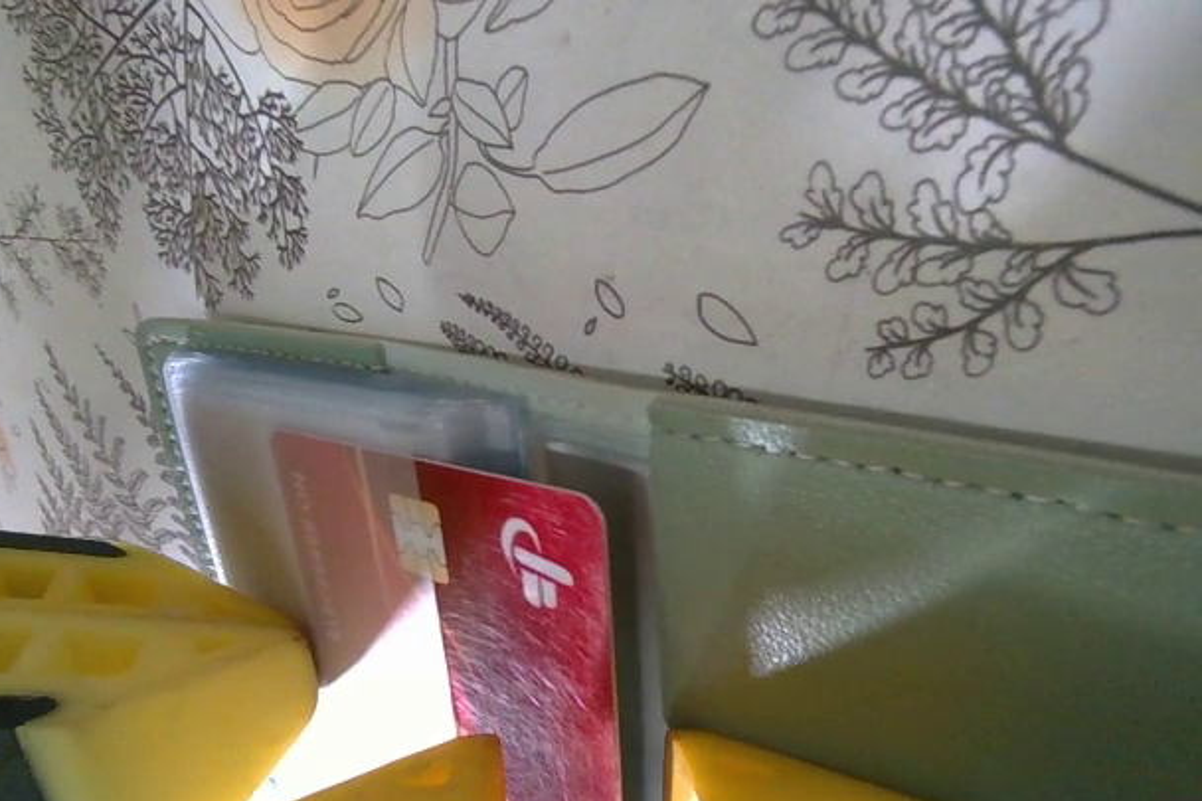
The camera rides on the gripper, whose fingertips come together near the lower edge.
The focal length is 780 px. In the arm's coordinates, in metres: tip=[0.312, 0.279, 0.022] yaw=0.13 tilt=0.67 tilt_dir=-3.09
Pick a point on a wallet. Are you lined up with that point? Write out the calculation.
Wallet: at (945, 614)
Where the gripper would land, going straight down: (585, 768)
Error right in the image ≈ 0.034 m
Error up in the image ≈ 0.031 m
Image right, in the arm's axes = (cos(yaw), sin(yaw)) = (cos(0.13), sin(0.13)) = (0.992, 0.130)
Image up, in the arm's axes = (-sin(yaw), cos(yaw)) = (-0.130, 0.992)
Move = error right × image right + error up × image up = 0.034 × (0.992, 0.130) + 0.031 × (-0.130, 0.992) = (0.030, 0.035) m
Target = tip + move = (0.312, 0.279) + (0.030, 0.035) = (0.342, 0.314) m
Length of the move = √(0.030² + 0.035²) = 0.046 m
Lined up (within 0.02 m)? 0.046 ≥ 0.02, so no
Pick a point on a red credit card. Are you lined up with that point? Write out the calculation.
Red credit card: at (511, 552)
Where the gripper would land, going straight down: (585, 768)
Error right in the image ≈ -0.009 m
Error up in the image ≈ 0.027 m
Image right, in the arm's axes = (cos(yaw), sin(yaw)) = (cos(0.13), sin(0.13)) = (0.992, 0.130)
Image up, in the arm's axes = (-sin(yaw), cos(yaw)) = (-0.130, 0.992)
Move = error right × image right + error up × image up = -0.009 × (0.992, 0.130) + 0.027 × (-0.130, 0.992) = (-0.012, 0.026) m
Target = tip + move = (0.312, 0.279) + (-0.012, 0.026) = (0.300, 0.305) m
Length of the move = √((-0.012)² + 0.026²) = 0.029 m
Lined up (within 0.02 m)? 0.029 ≥ 0.02, so no
